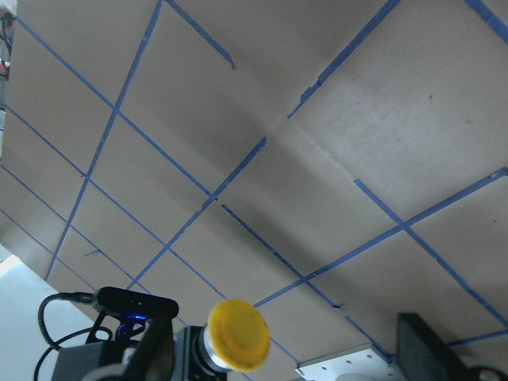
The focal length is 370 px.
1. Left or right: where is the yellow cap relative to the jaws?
Should be left.
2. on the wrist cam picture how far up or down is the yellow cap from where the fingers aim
I'd say 2.2 in down.
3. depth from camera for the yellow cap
Around 10.6 in.
